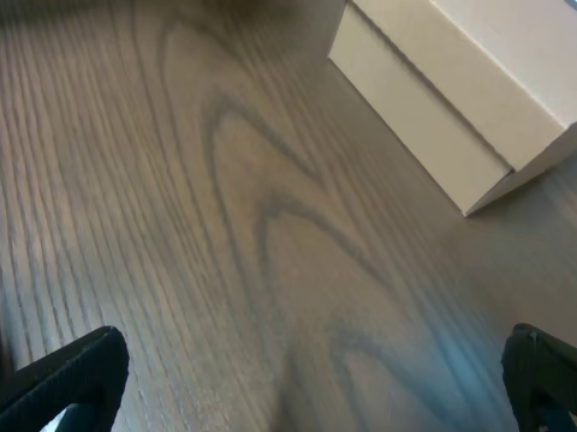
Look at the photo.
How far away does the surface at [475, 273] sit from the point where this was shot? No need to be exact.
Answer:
~26 cm
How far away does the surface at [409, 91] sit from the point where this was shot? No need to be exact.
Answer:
~29 cm
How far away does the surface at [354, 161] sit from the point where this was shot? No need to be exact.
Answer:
~30 cm
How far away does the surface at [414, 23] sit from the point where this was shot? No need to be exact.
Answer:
~26 cm
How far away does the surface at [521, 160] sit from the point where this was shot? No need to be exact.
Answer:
~23 cm
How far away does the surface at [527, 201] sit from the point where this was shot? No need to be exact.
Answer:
~31 cm
